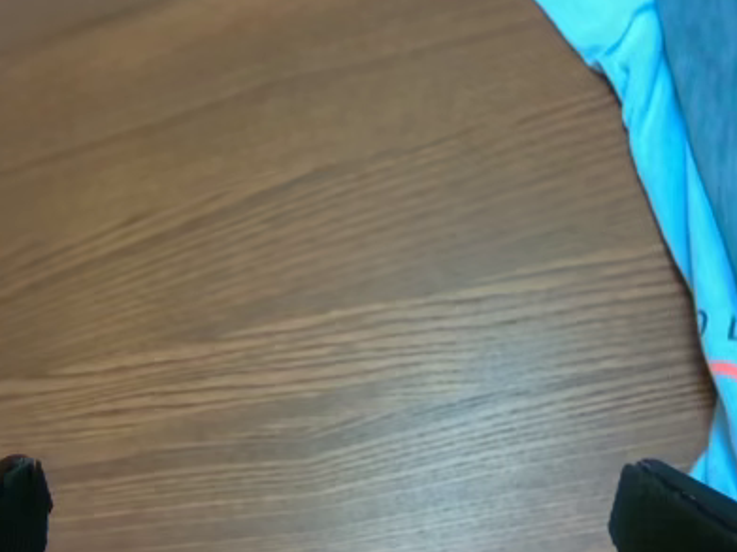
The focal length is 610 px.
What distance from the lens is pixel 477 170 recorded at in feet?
1.413

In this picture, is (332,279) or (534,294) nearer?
(534,294)

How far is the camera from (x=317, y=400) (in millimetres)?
387

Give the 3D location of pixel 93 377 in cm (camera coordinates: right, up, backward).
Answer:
(-19.9, -7.3, -43.0)

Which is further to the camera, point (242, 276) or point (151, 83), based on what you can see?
point (151, 83)

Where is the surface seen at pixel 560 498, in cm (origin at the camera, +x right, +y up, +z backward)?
(10.2, -11.9, -33.5)

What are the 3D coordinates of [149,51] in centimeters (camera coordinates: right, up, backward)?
(-20.9, 21.4, -56.6)

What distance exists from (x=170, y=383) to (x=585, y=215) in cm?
29.7

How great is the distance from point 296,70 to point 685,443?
39.0 cm

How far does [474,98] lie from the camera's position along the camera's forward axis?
0.458 m

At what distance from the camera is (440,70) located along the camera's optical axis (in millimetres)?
476

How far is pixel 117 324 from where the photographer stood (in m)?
0.444

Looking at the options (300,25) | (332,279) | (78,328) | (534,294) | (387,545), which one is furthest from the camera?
(300,25)

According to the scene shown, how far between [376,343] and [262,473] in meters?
0.107

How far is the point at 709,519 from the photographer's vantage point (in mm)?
76

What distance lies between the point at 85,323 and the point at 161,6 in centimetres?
33.6

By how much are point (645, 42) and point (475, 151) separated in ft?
0.440

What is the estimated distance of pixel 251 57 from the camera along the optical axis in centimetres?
53.0

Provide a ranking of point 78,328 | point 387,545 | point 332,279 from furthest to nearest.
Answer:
1. point 78,328
2. point 332,279
3. point 387,545

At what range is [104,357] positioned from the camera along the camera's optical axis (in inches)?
17.12

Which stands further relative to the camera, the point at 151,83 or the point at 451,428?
the point at 151,83

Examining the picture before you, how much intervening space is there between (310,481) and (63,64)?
1.591 feet

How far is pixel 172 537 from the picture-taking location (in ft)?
1.215
